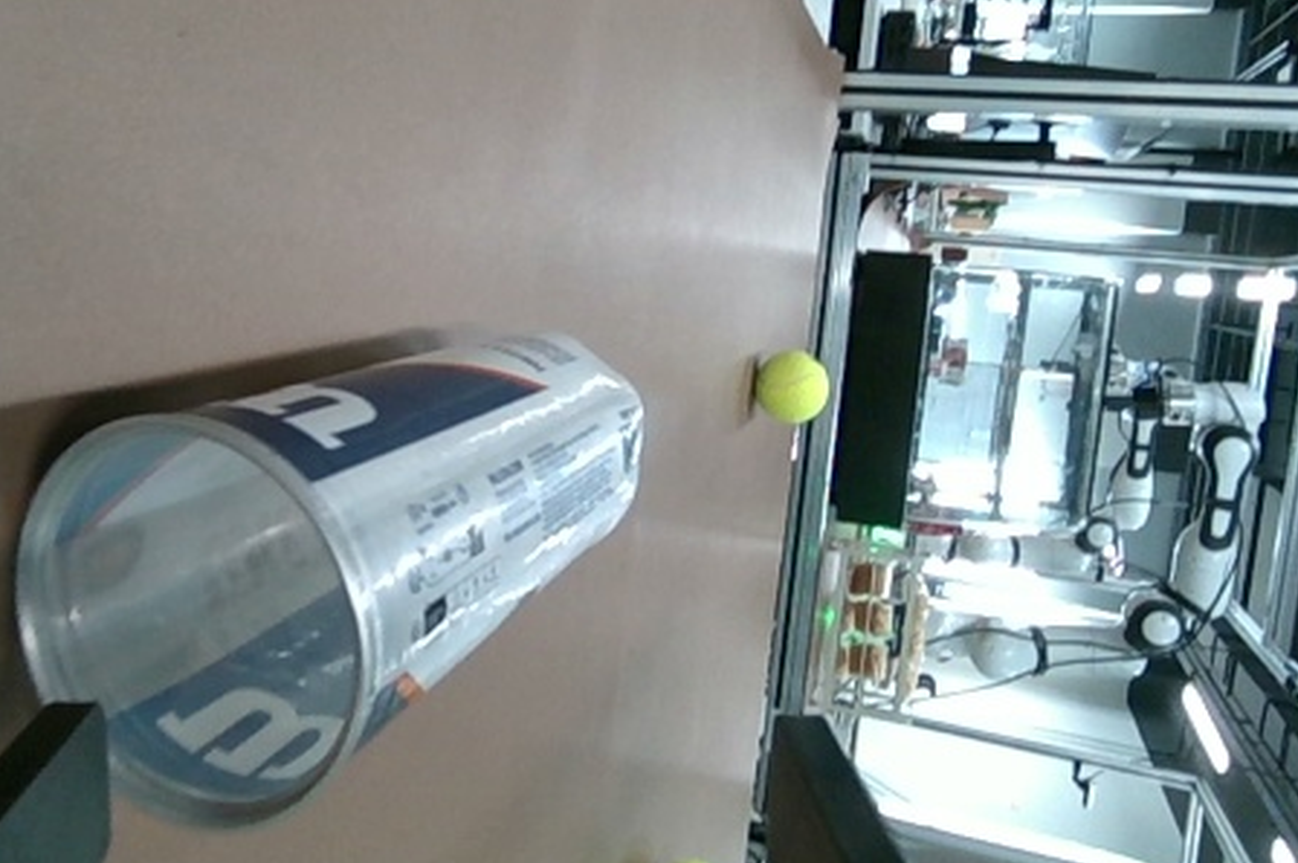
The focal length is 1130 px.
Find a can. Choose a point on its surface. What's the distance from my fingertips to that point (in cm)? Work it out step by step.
Where the fingertips would meet: at (439, 775), depth ≈ 16.4 cm
Can: at (253, 571), depth ≈ 24.3 cm
Ahead = object depth - fingertip depth = 24.3 - 16.4 = 7.9 cm
Right of the fingertips ≈ -4.5 cm
Down from the fingertips ≈ -1.4 cm
Straight-line distance = √(ahead² + right² + down²) = √(7.9² + (-4.5)² + (-1.4)²) = 9.2 cm
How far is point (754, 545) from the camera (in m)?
1.185
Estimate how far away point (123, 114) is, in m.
0.228
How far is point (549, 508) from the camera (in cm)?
28.1
